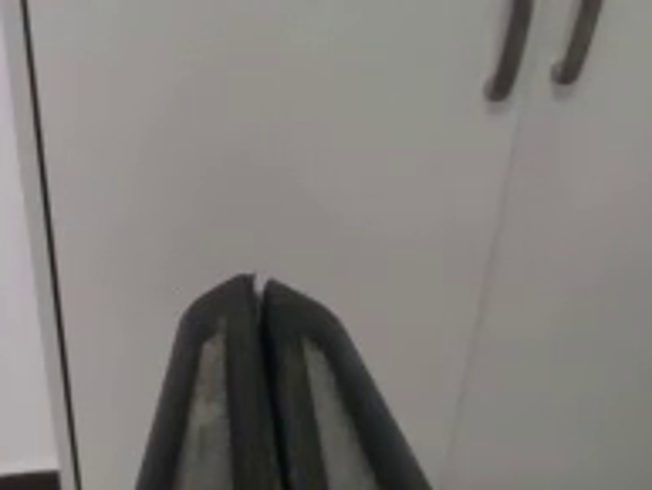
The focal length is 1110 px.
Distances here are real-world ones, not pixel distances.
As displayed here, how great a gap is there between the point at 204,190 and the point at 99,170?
0.166 feet

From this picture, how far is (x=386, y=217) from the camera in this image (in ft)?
1.810

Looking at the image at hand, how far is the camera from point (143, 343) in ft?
1.828

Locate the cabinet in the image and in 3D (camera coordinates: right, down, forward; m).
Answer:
(511, 147), at (0.084, -0.044, 0.547)

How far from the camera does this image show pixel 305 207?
535 mm

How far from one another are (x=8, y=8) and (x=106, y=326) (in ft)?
0.576

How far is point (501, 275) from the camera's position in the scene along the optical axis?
60.1cm

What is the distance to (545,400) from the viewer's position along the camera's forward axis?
0.674 meters

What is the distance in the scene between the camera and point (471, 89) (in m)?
0.521

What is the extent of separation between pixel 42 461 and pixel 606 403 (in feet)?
1.640

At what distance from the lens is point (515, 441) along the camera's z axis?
0.690 metres

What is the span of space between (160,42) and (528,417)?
0.341 m

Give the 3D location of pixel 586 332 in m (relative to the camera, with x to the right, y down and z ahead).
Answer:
(0.142, 0.050, 0.645)

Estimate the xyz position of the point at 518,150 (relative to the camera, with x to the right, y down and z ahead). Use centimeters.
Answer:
(8.8, -4.3, 55.4)

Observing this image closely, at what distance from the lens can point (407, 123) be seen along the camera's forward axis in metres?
0.522
